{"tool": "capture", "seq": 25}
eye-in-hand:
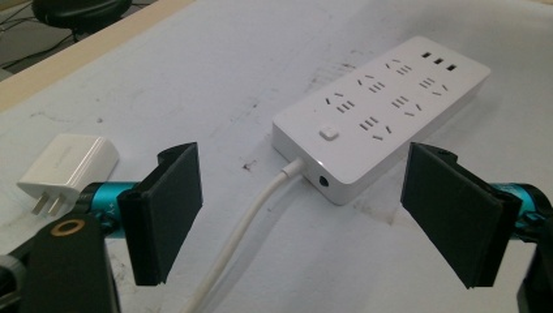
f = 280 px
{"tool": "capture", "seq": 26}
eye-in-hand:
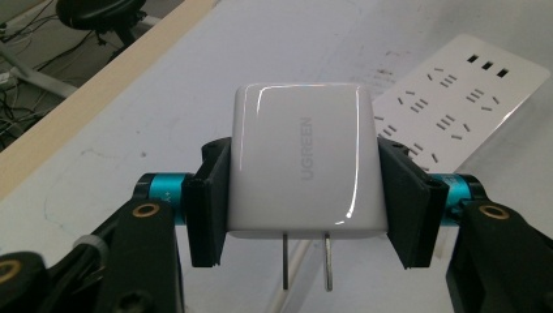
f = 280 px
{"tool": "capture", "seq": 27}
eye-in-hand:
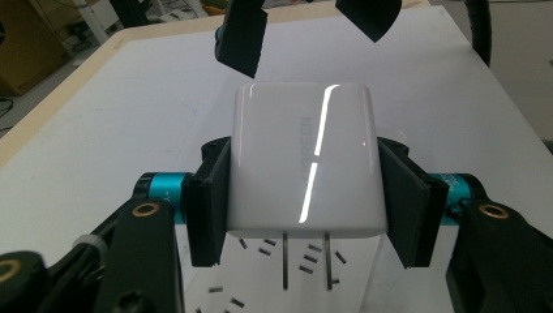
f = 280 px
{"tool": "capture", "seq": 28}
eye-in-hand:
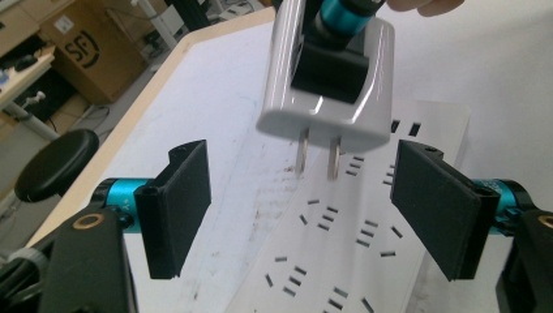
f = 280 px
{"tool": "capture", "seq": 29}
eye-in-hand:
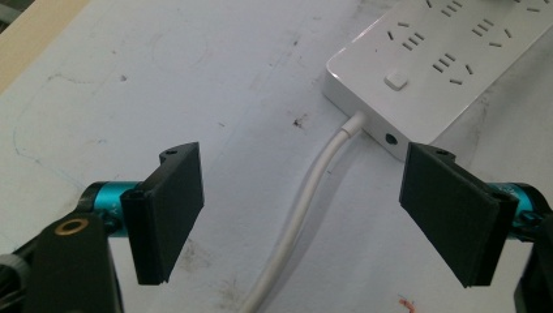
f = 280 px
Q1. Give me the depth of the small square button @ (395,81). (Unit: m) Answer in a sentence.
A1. Relative to the camera, the small square button @ (395,81) sits at a depth of 0.183 meters.

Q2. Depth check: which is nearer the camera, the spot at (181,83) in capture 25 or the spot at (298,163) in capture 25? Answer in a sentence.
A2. Of the two, the spot at (181,83) in capture 25 and the spot at (298,163) in capture 25, the one nearest the camera is the spot at (298,163) in capture 25.

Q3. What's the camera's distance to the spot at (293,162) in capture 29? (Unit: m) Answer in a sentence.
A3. Along the camera's viewing axis, the spot at (293,162) in capture 29 is 0.203 meters out.

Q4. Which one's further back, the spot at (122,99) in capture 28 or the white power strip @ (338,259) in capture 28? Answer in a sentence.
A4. Of the spot at (122,99) in capture 28 and the white power strip @ (338,259) in capture 28, the more remote from the camera is the spot at (122,99) in capture 28.

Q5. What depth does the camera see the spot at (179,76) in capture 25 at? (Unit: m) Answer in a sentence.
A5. The spot at (179,76) in capture 25 lies at roughly 0.315 meters from the camera.

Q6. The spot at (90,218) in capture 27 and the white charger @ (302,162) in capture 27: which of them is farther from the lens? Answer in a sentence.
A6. As for the spot at (90,218) in capture 27 and the white charger @ (302,162) in capture 27, the farther away is the spot at (90,218) in capture 27.

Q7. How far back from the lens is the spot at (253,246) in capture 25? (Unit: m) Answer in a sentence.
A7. Judging by eye, the spot at (253,246) in capture 25 is 0.196 meters from the camera.

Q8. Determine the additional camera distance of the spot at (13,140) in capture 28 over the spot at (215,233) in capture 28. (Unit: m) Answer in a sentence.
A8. Relative to the spot at (215,233) in capture 28, the spot at (13,140) in capture 28 is further back by 1.306 meters.

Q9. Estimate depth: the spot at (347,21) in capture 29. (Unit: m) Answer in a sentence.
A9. The z-distance from the camera to the spot at (347,21) in capture 29 is 0.243 meters.

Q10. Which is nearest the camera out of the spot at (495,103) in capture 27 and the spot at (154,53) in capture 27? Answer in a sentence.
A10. Checking the spot at (495,103) in capture 27 against the spot at (154,53) in capture 27, the one with less depth is the spot at (495,103) in capture 27.

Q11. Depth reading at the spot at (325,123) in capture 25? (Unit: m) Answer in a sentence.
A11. Seen from the camera, the spot at (325,123) in capture 25 lies at a depth of 0.229 meters.

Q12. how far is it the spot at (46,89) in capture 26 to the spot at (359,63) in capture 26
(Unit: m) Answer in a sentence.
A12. The spot at (46,89) in capture 26 and the spot at (359,63) in capture 26 sit about 1.541 meters from each other.

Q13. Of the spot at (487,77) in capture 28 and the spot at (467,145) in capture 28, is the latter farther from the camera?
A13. no

